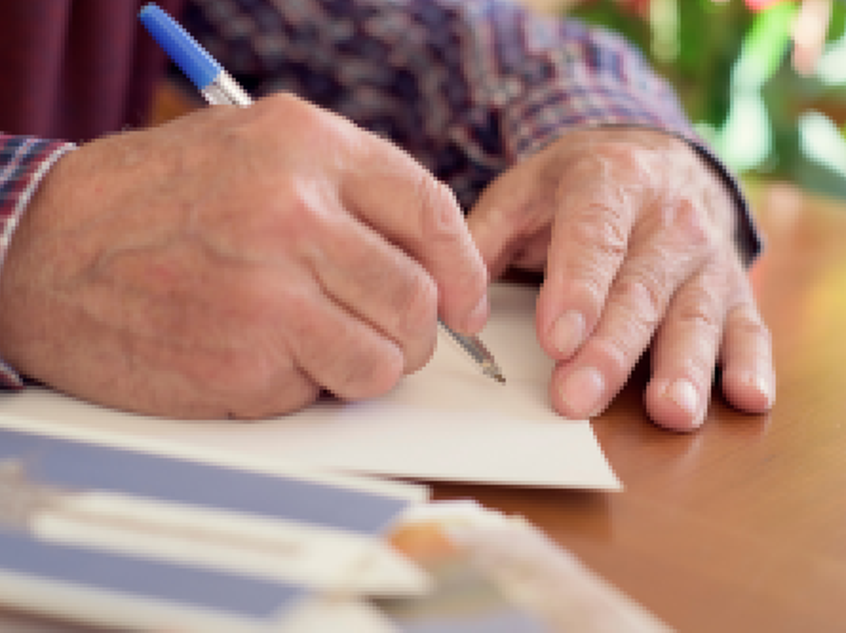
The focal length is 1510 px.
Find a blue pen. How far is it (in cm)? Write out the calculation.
Pixel: (234, 94)
Endpoints: (143, 10), (504, 379)
Apparent size = √((504 - 143)² + (379 - 10)²) = 516 px
True size ≈ 13.4 cm
Distance from the camera = focal length · true size / apparent size = 1510 · 13.4 / 516 = 39.2 cm
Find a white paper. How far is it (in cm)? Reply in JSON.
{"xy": [396, 421], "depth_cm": 35.6}
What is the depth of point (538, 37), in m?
0.570
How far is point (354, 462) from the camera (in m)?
0.333
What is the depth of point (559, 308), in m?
0.395
